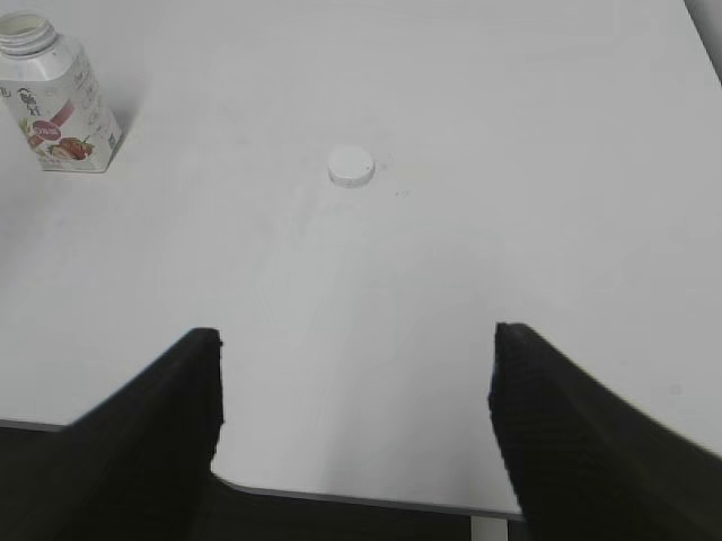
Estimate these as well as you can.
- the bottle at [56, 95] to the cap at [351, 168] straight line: 0.223 meters
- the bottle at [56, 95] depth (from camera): 0.405 meters
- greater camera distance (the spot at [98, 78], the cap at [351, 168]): The spot at [98, 78]
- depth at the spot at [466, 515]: 0.319 meters
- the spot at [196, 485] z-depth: 0.105 meters
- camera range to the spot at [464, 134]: 0.488 meters
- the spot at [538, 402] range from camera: 0.095 meters
